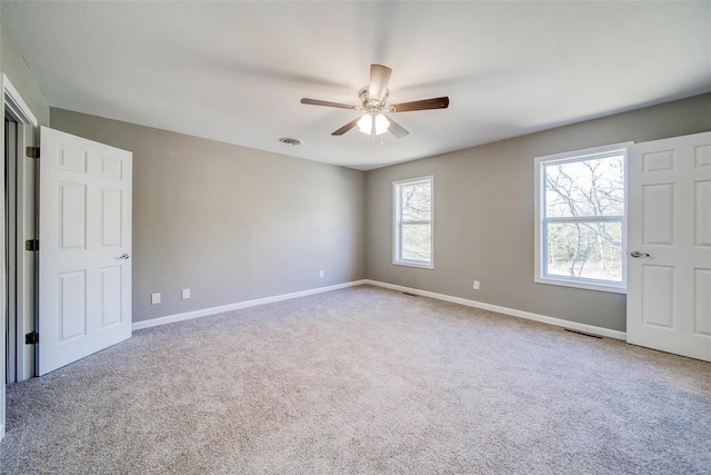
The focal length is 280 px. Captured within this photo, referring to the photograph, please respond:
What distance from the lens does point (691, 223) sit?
262cm

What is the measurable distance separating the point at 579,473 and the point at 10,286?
12.9 feet

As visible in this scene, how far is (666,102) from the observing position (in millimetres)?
2812

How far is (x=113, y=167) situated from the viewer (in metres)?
2.88

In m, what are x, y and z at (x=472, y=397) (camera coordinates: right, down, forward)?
(0.84, 1.14, 2.02)

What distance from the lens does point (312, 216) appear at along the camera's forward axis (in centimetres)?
515

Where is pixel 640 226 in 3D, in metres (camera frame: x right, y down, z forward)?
(2.90, -0.11, 2.89)

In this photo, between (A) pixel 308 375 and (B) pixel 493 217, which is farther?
(B) pixel 493 217

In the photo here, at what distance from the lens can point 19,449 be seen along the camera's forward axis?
1.52 metres

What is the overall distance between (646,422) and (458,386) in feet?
3.61

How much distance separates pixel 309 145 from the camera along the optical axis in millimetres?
4188

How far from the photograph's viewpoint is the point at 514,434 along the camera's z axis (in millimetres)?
1663

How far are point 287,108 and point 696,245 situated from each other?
4.09 meters

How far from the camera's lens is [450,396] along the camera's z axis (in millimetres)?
2037

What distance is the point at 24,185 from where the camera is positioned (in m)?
2.24

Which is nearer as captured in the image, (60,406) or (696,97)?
(60,406)

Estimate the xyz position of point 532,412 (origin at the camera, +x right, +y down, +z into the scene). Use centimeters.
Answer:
(116, 115, 186)

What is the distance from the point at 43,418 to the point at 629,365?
14.4 feet

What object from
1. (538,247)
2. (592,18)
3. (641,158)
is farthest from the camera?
(538,247)

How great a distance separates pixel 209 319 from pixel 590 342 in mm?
4441

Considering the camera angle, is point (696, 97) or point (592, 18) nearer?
point (592, 18)

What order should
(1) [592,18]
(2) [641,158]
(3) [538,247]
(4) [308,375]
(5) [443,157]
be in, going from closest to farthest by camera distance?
1. (1) [592,18]
2. (4) [308,375]
3. (2) [641,158]
4. (3) [538,247]
5. (5) [443,157]

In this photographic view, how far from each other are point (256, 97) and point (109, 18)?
1.12 meters
